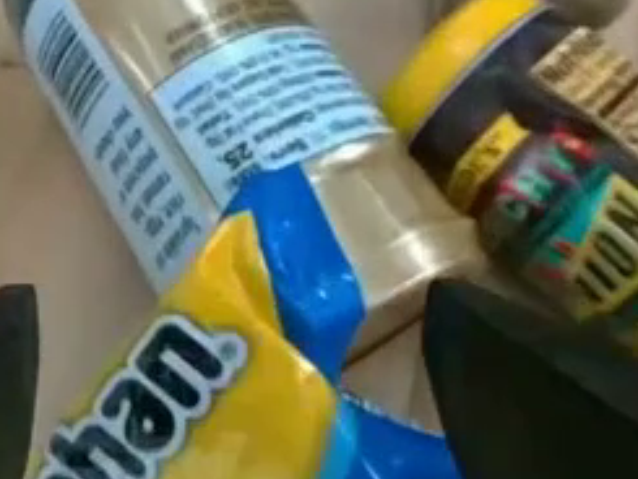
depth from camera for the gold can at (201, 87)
0.160 m
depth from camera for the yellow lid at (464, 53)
0.189 m
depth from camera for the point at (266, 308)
0.142 m
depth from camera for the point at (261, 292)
0.143 m
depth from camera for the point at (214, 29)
0.163 m
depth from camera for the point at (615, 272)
0.180 m
